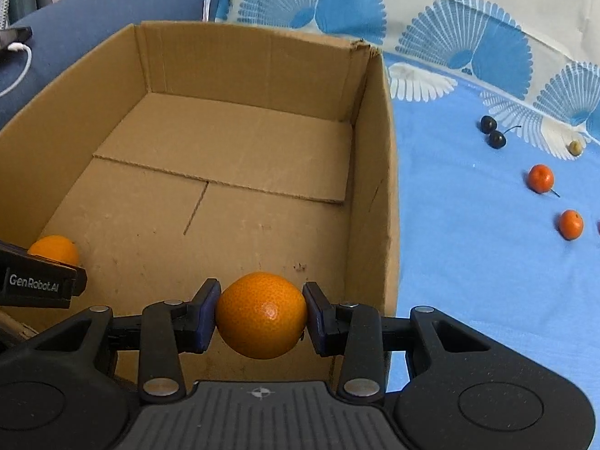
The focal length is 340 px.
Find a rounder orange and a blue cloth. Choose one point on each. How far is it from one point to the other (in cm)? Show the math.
Rounder orange: at (261, 315), depth ≈ 11.3 cm
Blue cloth: at (99, 8), depth ≈ 35.9 cm
Difference across the image ≈ 37.0 cm
Depth difference = 35.9 - 11.3 = 24.6 cm
Total distance = √(difference across the image² + depth difference²) = √(37.0² + 24.6²) = 44.4 cm
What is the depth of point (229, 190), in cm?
31.3
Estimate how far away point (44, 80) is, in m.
0.276
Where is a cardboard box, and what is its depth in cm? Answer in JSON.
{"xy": [190, 152], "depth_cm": 34.4}
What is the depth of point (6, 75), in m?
0.244
